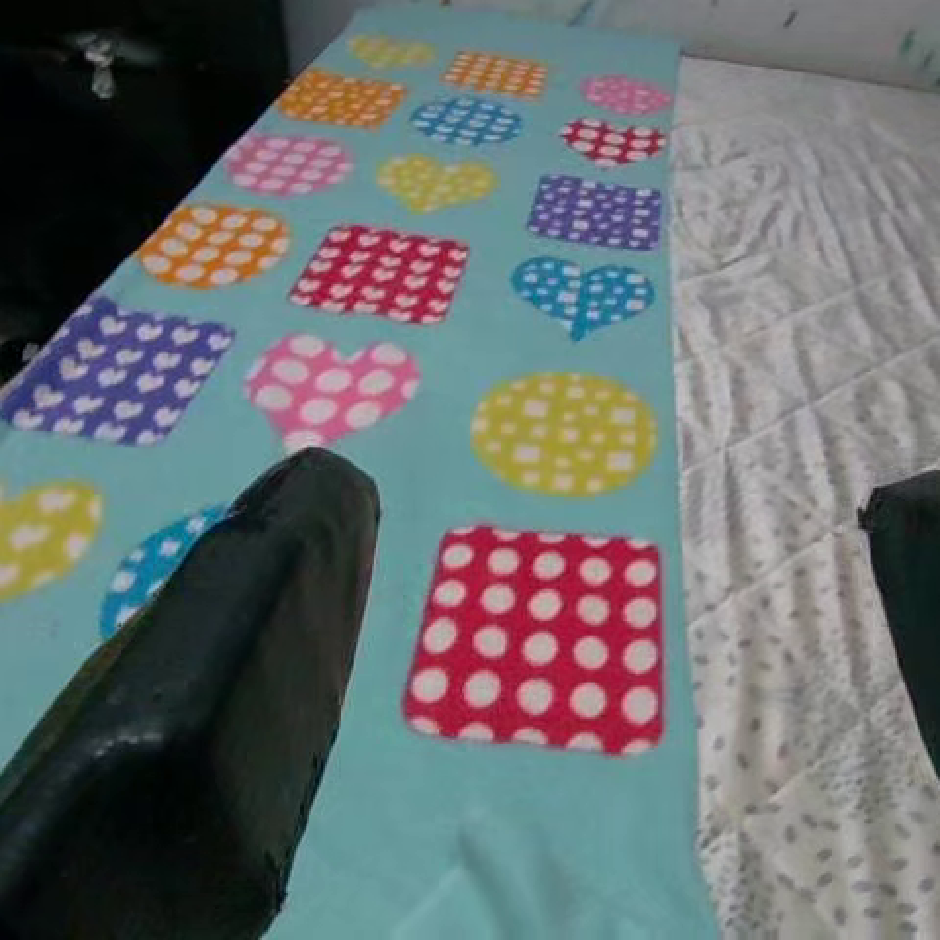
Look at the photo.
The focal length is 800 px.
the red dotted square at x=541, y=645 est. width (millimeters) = 133
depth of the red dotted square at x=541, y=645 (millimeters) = 439
